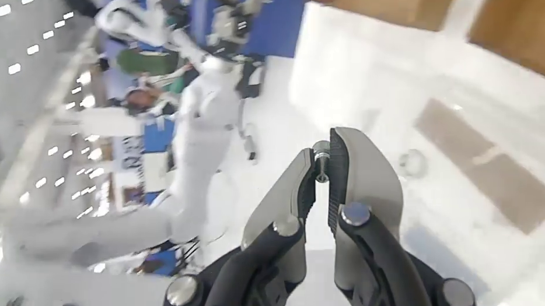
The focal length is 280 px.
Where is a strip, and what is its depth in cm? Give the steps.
Location: (486, 180)
Opposite edges: (471, 182), (500, 148)
Apparent size = √((500 - 471)² + (182 - 148)²) = 45 px
Physical size ≈ 5.8 cm
Distance from the camera = focal length × physical size / apparent size = 280 × 5.8 / 45 = 36.1 cm
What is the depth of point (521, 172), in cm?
33.6
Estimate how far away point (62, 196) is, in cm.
418.5
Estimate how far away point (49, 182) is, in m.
4.093
